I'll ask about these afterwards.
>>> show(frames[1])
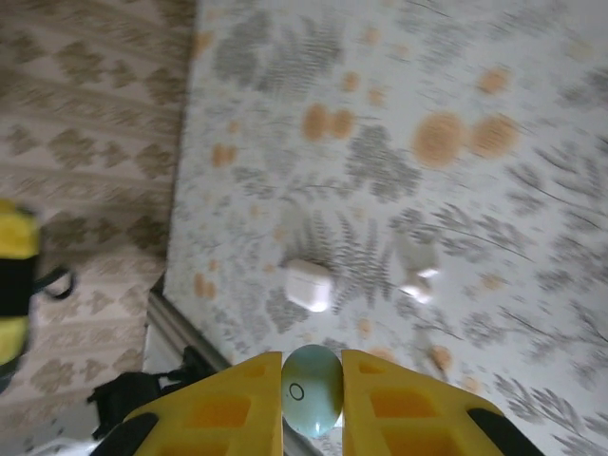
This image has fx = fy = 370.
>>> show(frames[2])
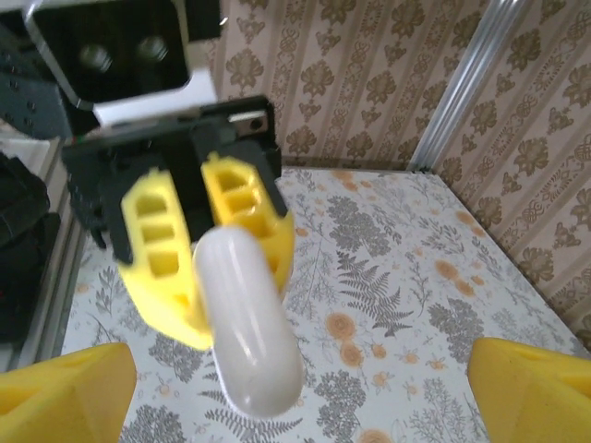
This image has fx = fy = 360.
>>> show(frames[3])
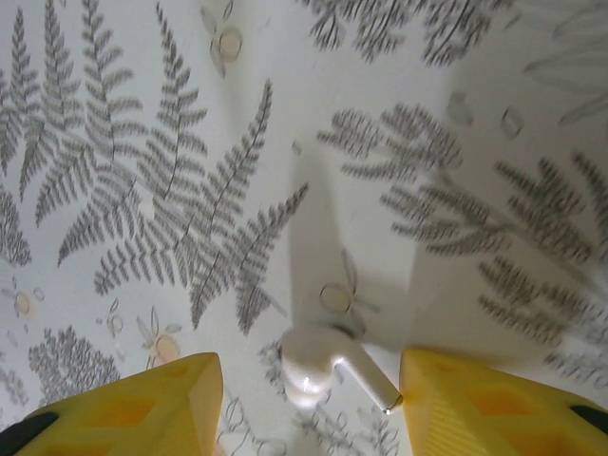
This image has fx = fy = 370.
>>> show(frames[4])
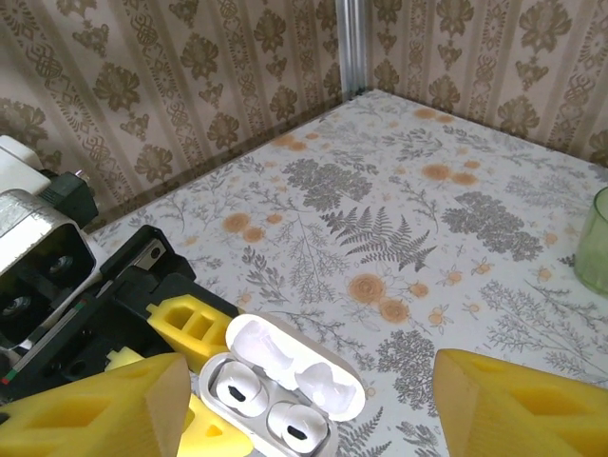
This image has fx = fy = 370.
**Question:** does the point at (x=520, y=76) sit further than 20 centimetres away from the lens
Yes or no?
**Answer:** yes

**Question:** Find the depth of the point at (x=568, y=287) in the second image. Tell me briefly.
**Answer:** Roughly 58.6 centimetres from the viewpoint.

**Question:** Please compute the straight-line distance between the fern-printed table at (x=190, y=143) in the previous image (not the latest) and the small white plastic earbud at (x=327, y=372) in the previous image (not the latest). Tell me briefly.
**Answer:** It's about 7.6 centimetres.

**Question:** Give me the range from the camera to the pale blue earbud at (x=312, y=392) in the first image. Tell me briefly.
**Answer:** I'd say 8.3 centimetres.

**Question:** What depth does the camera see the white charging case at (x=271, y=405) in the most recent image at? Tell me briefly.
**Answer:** It's 14.1 centimetres away.

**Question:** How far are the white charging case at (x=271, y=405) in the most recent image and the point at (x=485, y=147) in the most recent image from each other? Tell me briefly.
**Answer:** Best guess: 56.9 centimetres.

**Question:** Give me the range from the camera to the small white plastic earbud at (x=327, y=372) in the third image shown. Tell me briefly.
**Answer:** About 10.0 centimetres.

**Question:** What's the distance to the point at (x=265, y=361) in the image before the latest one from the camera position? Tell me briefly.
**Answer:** Maybe 11.2 centimetres.

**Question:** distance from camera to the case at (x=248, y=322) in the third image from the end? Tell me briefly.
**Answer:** The depth is 10.4 centimetres.

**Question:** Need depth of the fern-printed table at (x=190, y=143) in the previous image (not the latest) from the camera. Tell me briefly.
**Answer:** I'd estimate 11.0 centimetres.

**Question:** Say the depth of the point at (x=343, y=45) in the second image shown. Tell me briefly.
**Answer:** About 66.9 centimetres.

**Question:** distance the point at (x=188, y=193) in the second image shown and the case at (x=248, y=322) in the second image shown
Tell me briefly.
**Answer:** Best guess: 8.9 centimetres.

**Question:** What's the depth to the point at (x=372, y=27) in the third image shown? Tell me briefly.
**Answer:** I'd say 8.4 centimetres.

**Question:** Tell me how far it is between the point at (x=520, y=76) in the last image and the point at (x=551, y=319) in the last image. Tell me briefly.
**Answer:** I get 38.5 centimetres.

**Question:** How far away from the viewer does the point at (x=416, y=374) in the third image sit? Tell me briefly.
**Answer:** 8.1 centimetres.

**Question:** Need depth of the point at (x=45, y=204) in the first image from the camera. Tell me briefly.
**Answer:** Roughly 62.6 centimetres.

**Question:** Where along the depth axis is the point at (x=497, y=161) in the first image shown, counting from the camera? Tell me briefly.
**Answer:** Close to 24.7 centimetres.

